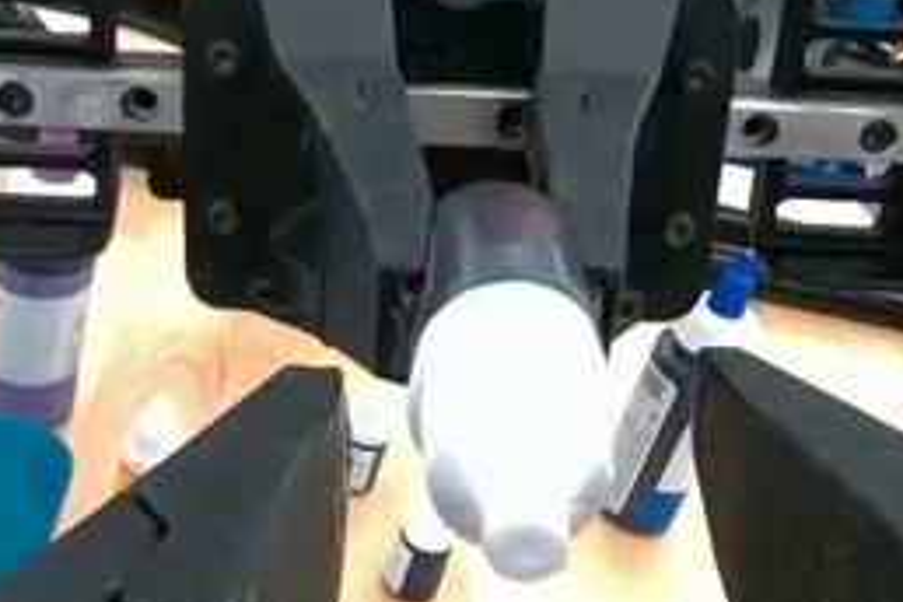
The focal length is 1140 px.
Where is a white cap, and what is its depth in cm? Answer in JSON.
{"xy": [505, 365], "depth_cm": 9.3}
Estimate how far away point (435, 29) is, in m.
0.185
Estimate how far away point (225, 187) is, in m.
0.169
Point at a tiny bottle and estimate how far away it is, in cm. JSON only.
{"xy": [656, 460], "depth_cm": 41.8}
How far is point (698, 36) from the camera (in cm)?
16.5
